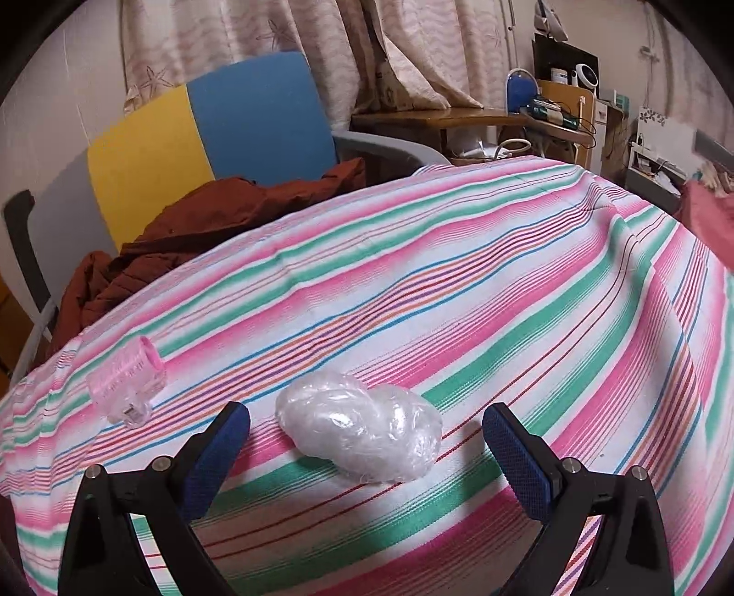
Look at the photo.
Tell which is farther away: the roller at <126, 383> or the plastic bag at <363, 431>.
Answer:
The roller
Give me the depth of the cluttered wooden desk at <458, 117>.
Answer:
62.3cm
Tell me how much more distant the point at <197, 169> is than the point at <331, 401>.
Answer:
49.5cm
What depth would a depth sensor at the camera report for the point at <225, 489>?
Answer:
10.9cm
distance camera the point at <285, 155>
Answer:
68.9cm
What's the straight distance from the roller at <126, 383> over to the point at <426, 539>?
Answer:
19.3cm
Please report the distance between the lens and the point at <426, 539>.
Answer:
8.6cm
